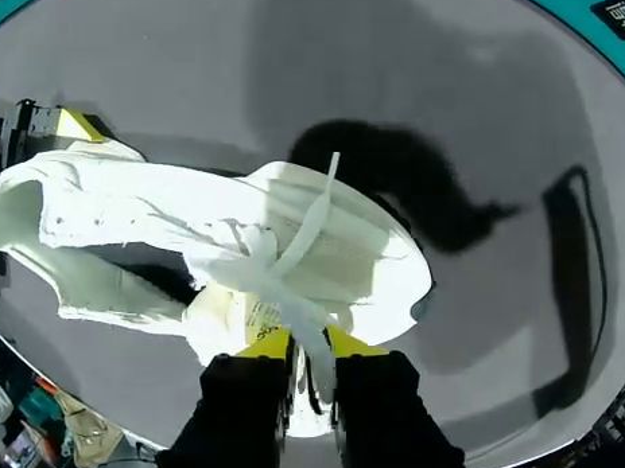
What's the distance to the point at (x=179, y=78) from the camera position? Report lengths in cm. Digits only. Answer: 16
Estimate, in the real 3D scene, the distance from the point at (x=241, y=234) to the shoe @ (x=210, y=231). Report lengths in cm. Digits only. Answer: 2
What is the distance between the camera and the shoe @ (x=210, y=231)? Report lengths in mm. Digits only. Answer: 146
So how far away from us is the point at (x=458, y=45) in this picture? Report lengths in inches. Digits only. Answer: 6
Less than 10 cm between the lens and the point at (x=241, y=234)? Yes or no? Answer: No.
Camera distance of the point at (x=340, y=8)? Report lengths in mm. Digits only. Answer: 143
